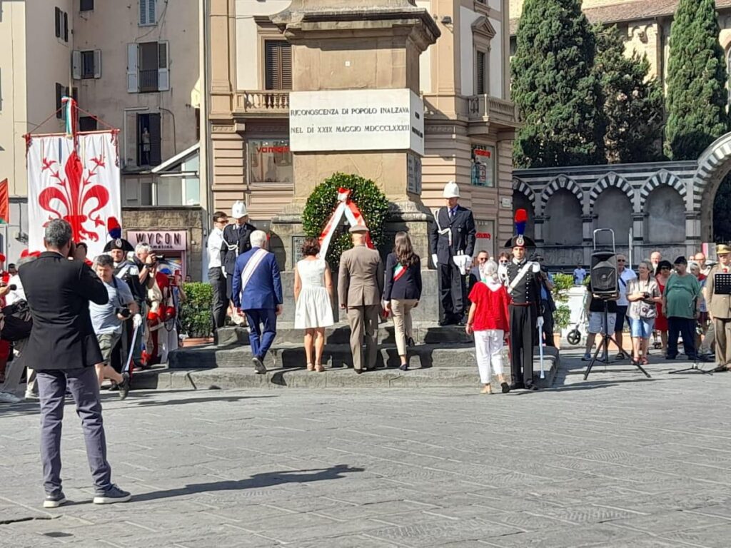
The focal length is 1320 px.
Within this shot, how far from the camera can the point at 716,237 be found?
60.3 metres

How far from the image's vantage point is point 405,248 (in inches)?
607

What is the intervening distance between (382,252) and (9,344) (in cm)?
545

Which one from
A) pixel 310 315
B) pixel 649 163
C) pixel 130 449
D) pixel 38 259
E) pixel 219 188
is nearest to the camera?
pixel 38 259

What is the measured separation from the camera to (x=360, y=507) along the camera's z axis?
797 centimetres

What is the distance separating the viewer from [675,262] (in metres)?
22.3

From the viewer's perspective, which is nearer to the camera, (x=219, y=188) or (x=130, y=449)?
(x=130, y=449)

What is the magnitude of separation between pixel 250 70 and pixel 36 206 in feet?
84.5

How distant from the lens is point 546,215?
56312mm

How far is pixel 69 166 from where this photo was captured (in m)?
20.5

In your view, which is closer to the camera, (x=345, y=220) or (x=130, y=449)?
(x=130, y=449)

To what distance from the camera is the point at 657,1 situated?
7444 cm

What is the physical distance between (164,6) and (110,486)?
43.8 m

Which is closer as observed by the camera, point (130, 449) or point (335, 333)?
point (130, 449)

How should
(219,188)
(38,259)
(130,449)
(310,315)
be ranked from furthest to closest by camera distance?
(219,188) > (310,315) > (130,449) > (38,259)

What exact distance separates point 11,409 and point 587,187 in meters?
43.2

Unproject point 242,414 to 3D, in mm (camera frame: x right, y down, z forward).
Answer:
(-1172, 1342, 12547)

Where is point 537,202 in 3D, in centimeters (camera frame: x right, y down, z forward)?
(734, -305, 5612)

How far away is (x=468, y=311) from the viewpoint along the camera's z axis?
17.2m

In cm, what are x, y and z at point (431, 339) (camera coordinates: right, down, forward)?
(84, 83, 1675)

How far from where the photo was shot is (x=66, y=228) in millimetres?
8844

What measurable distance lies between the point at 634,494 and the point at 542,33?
52.7 m

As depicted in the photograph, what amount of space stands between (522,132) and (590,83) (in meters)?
3.75
